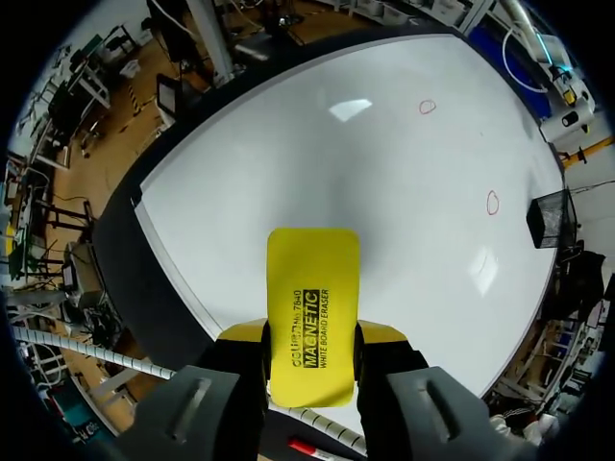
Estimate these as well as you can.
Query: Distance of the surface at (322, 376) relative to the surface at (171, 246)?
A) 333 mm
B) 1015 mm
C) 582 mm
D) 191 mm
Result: D
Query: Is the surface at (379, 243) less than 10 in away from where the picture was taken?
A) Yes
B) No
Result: A
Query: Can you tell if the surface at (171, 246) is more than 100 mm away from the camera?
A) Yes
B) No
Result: A
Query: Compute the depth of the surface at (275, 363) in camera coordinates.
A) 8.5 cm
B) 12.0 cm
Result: A
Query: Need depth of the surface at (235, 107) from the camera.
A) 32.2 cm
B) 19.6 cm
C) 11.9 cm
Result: B
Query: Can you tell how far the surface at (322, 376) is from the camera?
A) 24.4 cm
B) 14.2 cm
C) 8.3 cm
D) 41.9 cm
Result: C
